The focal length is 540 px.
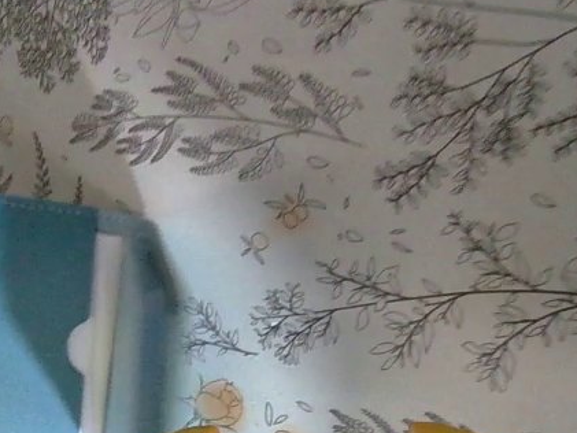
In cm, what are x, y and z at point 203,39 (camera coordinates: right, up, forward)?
(-2.6, 5.5, 17.0)

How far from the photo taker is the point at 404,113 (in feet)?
0.47

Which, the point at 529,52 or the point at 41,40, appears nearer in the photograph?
the point at 529,52

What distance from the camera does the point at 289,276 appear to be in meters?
0.16

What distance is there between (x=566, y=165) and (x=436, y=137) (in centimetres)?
3.2

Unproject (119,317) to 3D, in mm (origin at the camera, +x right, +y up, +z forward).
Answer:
(-60, -36, 192)

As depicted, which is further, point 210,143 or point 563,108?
point 210,143

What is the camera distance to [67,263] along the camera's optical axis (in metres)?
0.19

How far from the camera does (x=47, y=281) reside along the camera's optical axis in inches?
7.29

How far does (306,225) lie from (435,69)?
0.182ft

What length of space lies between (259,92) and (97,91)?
0.213 feet

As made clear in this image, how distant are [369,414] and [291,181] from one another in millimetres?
72

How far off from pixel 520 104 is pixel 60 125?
0.514 ft

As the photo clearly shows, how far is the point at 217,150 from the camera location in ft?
0.56

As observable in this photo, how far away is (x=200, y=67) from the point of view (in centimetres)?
17.1

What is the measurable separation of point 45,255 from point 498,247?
0.477ft

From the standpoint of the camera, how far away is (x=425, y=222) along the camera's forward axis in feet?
0.47

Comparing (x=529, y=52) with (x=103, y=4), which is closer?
(x=529, y=52)

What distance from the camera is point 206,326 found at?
0.579 feet

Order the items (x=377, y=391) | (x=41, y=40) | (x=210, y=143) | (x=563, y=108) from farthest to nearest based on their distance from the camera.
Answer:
(x=41, y=40)
(x=210, y=143)
(x=377, y=391)
(x=563, y=108)

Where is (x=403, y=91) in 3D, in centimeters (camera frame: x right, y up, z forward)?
(3.1, 3.3, 14.3)

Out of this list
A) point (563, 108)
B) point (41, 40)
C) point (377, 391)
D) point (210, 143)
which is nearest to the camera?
point (563, 108)

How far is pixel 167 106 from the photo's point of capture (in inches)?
7.02
